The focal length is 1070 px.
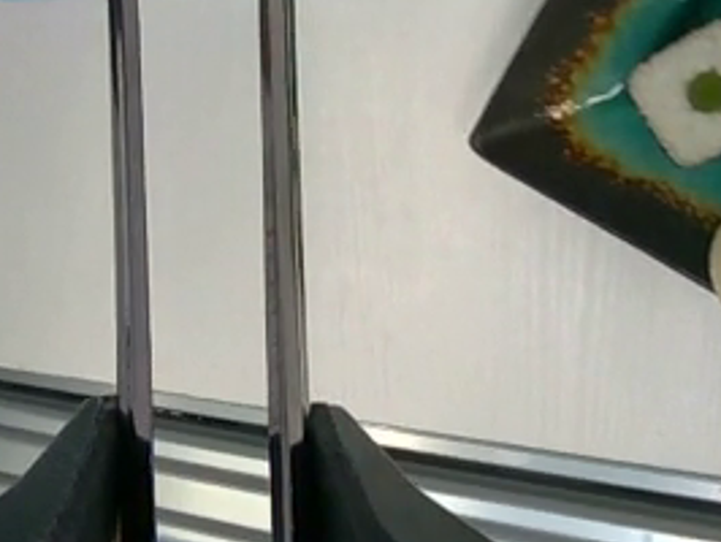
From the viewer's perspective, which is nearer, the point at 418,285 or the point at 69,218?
the point at 418,285

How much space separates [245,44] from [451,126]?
98 mm

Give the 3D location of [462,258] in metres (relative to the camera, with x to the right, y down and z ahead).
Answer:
(0.041, -0.005, 0.452)

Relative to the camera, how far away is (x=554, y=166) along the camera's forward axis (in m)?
0.406

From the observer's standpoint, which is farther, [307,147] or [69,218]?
[69,218]

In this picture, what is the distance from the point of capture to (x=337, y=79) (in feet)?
1.478

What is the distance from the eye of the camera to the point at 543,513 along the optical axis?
0.467m

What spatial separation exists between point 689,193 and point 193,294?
22.9cm

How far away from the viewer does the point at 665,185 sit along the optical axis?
0.398 meters

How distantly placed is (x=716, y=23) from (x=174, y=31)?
0.229m

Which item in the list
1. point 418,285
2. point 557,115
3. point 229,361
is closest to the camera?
point 557,115

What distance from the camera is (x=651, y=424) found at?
44.0 centimetres

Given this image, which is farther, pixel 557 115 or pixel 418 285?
pixel 418 285

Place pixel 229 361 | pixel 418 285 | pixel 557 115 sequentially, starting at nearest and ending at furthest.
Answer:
1. pixel 557 115
2. pixel 418 285
3. pixel 229 361

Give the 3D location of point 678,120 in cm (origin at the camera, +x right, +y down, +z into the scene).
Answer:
(10.7, -5.1, 37.5)

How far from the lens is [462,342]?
1.513ft

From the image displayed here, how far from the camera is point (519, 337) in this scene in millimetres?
451

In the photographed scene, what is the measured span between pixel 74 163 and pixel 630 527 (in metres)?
0.303

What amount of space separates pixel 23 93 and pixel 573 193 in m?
0.274

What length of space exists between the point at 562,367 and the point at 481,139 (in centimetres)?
10.4

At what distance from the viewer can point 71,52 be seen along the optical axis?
495 mm

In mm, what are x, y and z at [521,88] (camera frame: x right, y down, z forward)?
(58, -67, 400)

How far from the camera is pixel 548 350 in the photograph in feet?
1.471
